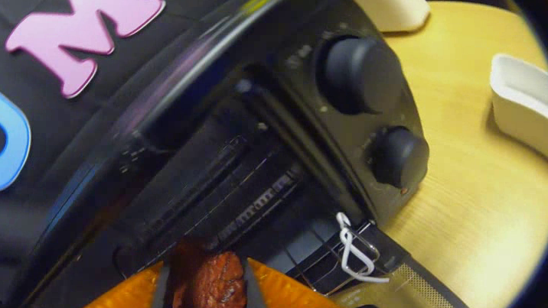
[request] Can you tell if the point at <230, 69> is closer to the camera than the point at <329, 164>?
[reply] Yes.
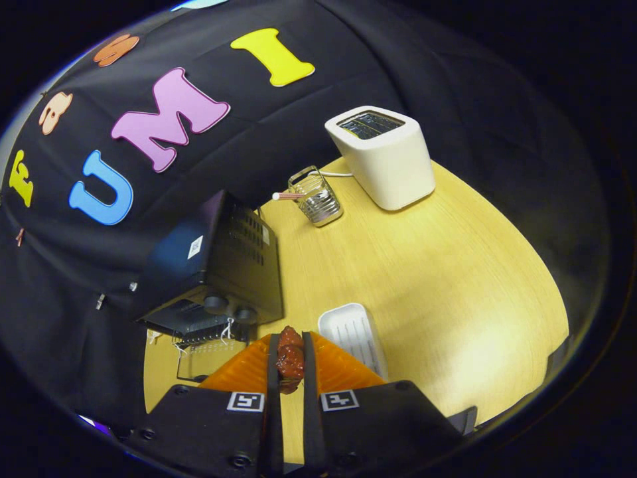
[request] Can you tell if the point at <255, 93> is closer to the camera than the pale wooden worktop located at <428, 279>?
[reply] No.
